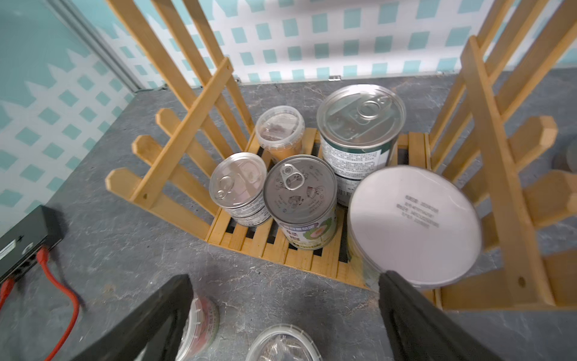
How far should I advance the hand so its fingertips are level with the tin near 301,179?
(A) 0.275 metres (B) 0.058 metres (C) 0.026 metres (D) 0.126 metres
(D)
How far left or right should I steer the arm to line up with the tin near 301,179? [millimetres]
right 17 millimetres
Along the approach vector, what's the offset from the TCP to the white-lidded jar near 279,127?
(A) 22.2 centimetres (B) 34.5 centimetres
(A)
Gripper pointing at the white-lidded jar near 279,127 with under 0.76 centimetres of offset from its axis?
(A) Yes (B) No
(B)
